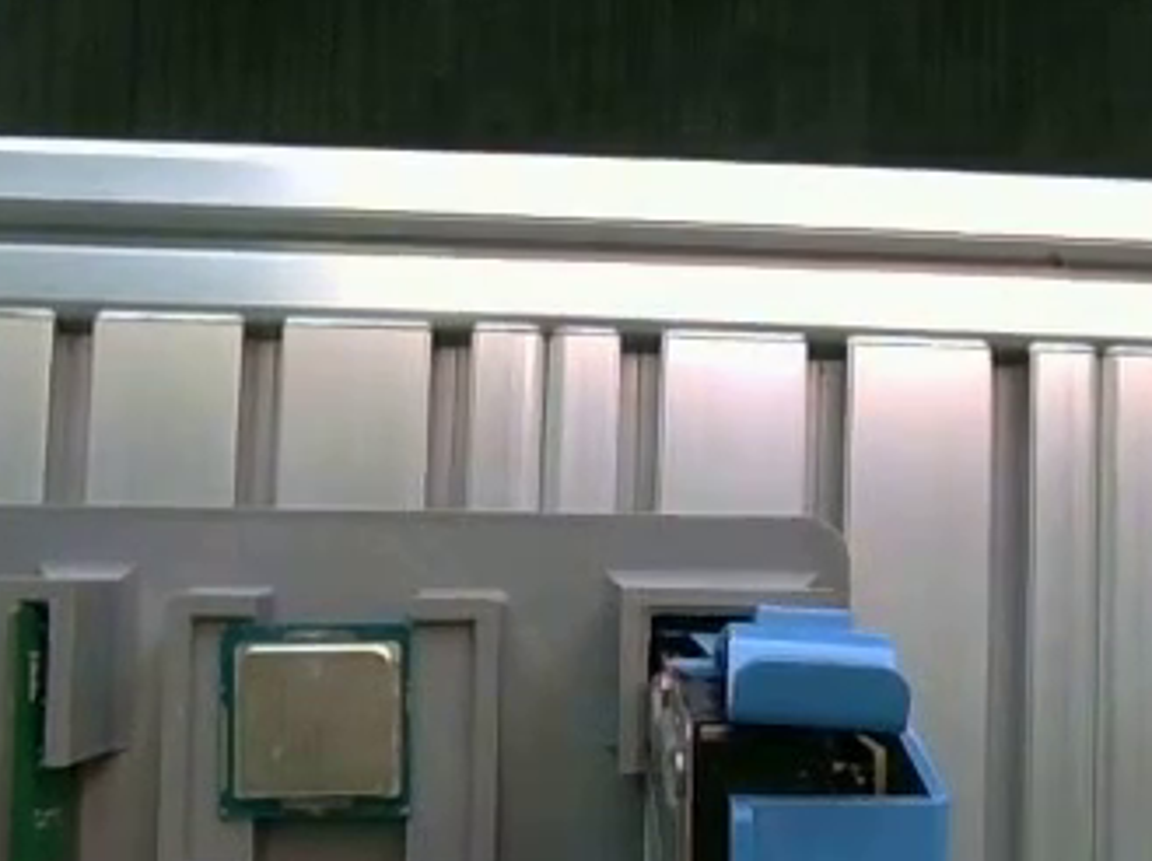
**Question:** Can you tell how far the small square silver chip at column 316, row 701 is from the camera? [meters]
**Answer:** 0.265 meters

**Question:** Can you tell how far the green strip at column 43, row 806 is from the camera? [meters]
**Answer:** 0.258 meters

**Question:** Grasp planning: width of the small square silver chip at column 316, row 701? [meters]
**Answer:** 0.032 meters

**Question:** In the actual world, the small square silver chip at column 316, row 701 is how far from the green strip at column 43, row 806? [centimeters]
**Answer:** 5.4 centimeters

